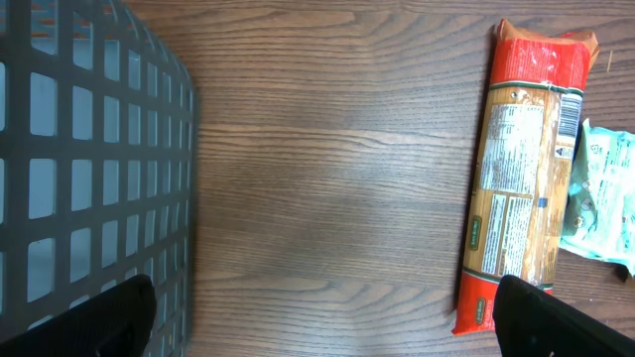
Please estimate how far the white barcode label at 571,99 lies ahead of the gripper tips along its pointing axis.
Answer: 22.1 cm from the fingertips.
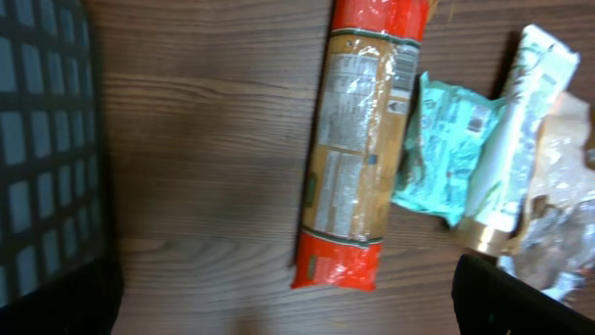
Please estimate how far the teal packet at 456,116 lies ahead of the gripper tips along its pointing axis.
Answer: 20.8 cm from the fingertips.
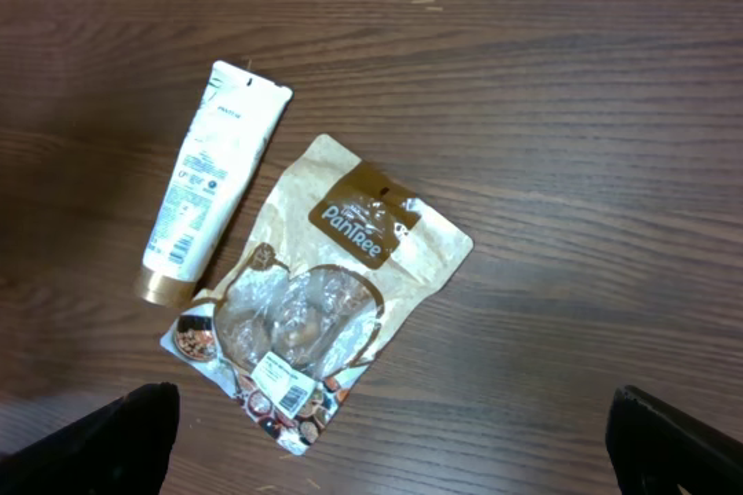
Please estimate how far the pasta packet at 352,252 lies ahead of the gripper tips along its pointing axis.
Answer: 24.0 cm from the fingertips.
